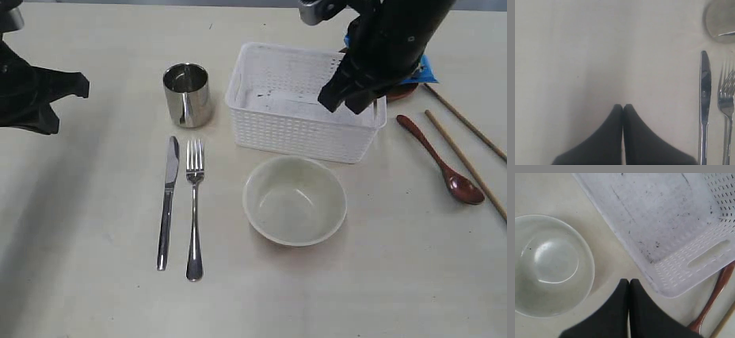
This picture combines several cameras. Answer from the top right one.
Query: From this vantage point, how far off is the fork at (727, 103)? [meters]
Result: Looks like 0.245 m.
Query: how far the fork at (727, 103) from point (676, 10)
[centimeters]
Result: Estimated: 14.9 cm.
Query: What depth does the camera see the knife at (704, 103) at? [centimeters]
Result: Maybe 23.9 cm.
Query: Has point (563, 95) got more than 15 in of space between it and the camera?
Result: no
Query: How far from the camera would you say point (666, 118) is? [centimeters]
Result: It's roughly 23.0 cm from the lens.
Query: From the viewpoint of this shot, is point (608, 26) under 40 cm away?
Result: yes
